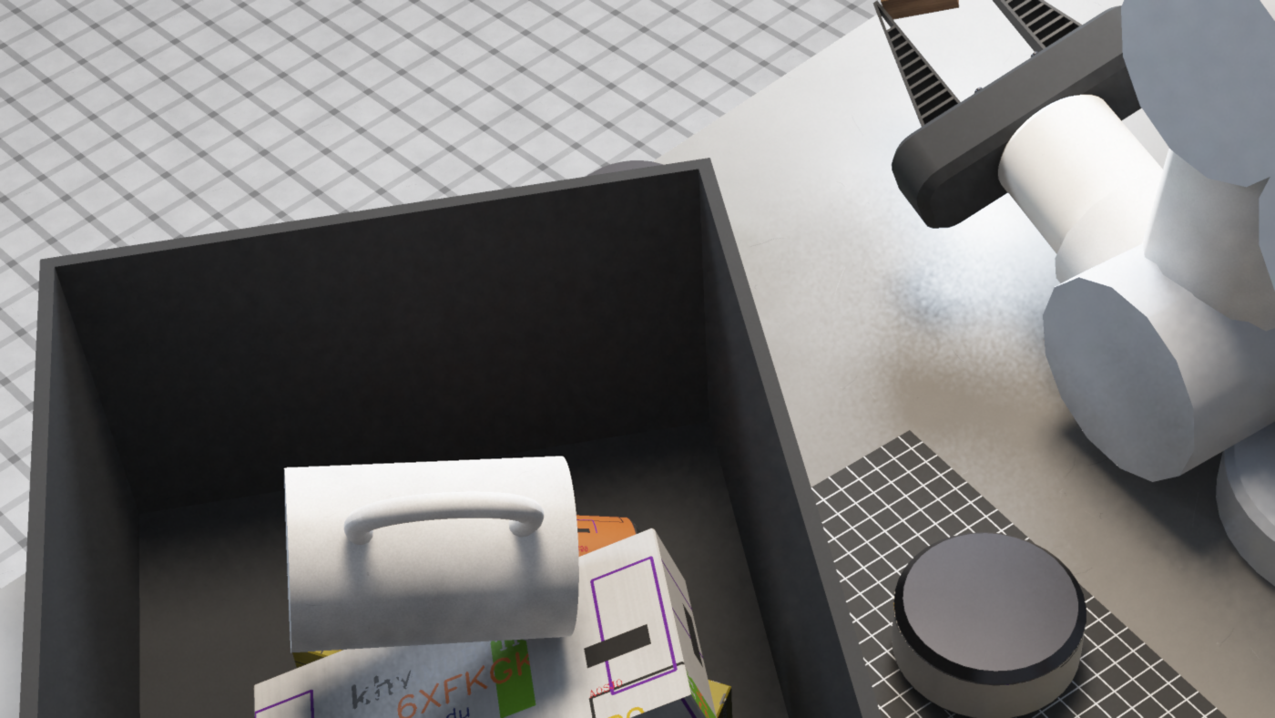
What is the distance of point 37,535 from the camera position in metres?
0.807

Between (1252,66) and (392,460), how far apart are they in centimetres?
45.0

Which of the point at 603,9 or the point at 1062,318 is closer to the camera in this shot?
the point at 1062,318

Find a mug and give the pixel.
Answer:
(431, 553)

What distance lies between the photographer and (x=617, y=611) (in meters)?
0.862

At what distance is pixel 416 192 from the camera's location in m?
2.510

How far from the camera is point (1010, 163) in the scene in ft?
3.446

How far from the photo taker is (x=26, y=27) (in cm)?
278.7

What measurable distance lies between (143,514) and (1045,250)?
497mm

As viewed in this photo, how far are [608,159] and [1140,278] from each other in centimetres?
161.6

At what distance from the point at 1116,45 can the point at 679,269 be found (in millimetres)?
260

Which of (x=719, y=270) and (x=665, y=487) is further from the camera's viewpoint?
(x=665, y=487)

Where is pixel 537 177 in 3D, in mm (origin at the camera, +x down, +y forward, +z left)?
(-219, 2518, 120)

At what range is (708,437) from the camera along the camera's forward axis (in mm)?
1050

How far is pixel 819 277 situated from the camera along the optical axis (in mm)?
1133

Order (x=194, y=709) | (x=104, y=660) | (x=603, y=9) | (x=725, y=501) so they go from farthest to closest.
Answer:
1. (x=603, y=9)
2. (x=725, y=501)
3. (x=194, y=709)
4. (x=104, y=660)

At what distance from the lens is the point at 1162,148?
1.192 meters

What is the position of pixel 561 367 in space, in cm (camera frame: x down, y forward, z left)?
(0.4, 101.3, 3.7)
